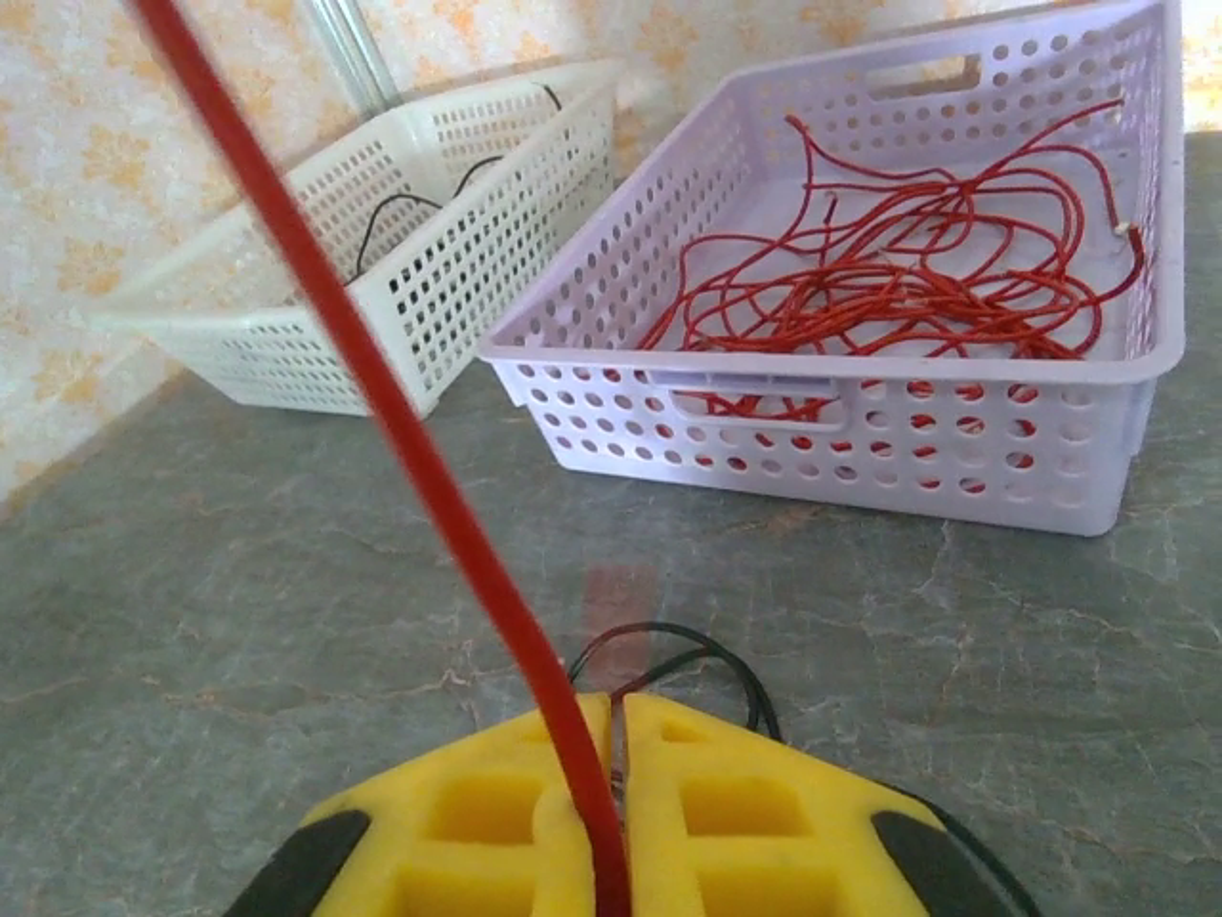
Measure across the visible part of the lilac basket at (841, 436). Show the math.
True size: about 25.2 cm
Opposite edges: (548, 268), (1184, 268)
Apparent size = 1184 - 548 = 636 px
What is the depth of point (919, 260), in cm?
41.4
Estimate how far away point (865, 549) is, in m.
0.285
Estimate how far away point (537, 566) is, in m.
0.332
